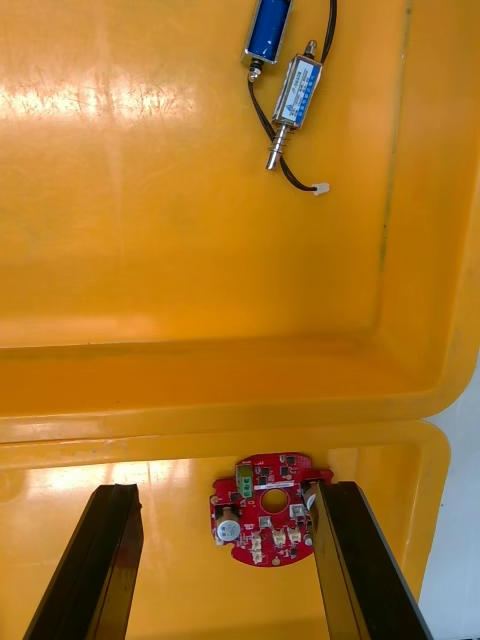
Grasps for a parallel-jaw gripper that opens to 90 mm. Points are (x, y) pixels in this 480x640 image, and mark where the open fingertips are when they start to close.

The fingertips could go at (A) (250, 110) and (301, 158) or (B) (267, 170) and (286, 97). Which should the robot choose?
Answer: A

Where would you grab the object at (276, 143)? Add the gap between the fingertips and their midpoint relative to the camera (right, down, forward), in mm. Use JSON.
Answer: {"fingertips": [[262, 195], [314, 34]], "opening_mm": 79, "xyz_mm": [29, -98, 201]}

